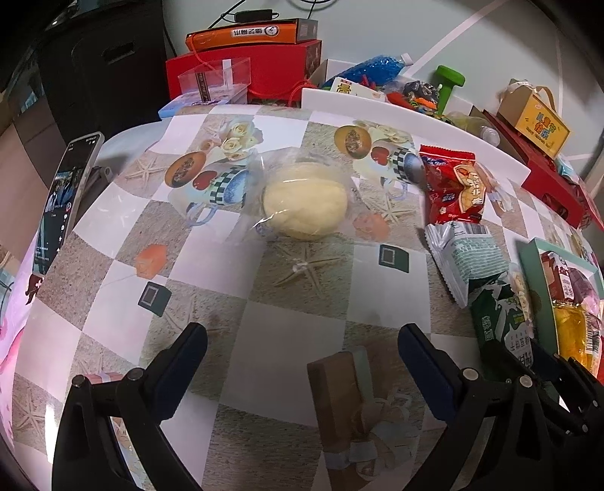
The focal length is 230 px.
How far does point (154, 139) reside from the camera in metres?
0.246

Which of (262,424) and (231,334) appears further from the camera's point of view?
(231,334)

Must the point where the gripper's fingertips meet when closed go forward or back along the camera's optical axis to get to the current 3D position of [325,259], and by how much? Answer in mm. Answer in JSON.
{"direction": "forward", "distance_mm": 29}

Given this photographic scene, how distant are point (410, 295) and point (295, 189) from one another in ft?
0.347

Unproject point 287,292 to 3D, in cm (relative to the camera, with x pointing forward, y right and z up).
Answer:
(14.6, -0.9, -2.1)

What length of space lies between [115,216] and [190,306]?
12.2 cm

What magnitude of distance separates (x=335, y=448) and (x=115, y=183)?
0.281 m

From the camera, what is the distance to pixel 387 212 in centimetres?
18.7

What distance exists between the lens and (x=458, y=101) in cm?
39.4

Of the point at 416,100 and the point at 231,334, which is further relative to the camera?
the point at 416,100

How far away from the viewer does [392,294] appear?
0.488 ft

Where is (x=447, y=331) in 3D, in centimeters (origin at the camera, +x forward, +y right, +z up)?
(13.5, 10.3, -5.1)

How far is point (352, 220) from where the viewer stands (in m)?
0.179

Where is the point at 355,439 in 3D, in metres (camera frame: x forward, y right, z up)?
(0.101, 0.031, -0.102)

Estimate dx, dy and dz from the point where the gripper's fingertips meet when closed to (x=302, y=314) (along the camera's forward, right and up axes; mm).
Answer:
(8, 1, 2)

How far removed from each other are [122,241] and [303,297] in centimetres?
15.9

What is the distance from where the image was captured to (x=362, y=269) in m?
0.157

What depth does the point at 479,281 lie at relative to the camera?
0.442 ft

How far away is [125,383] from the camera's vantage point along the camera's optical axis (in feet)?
0.180

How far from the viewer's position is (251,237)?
0.543ft

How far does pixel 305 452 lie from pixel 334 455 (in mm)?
17

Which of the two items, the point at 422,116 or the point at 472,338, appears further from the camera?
the point at 422,116

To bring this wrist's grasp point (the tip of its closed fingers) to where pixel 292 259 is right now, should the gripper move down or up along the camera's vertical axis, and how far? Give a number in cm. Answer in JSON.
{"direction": "up", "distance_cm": 3.5}

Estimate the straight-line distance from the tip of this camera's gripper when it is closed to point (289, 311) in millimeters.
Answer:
12

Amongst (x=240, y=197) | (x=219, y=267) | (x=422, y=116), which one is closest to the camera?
(x=219, y=267)

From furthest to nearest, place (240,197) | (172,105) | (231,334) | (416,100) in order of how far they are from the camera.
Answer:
(416,100), (172,105), (240,197), (231,334)

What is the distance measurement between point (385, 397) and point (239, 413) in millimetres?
85
